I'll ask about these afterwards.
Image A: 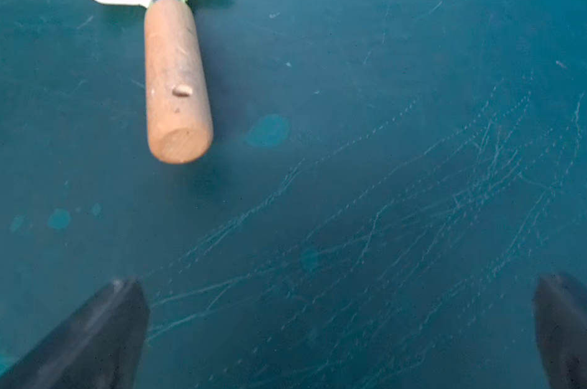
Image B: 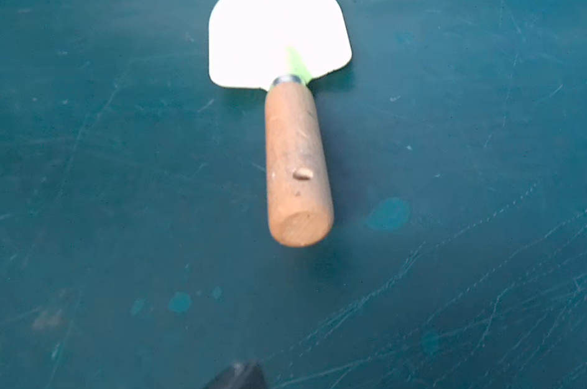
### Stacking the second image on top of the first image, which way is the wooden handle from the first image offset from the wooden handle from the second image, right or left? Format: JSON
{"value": "left"}

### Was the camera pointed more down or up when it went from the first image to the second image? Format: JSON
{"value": "up"}

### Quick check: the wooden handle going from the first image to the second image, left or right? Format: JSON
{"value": "right"}

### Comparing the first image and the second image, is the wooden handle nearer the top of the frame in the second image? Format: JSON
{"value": "no"}

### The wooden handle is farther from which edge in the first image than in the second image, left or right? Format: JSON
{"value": "right"}

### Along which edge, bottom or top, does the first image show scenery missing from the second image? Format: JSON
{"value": "bottom"}

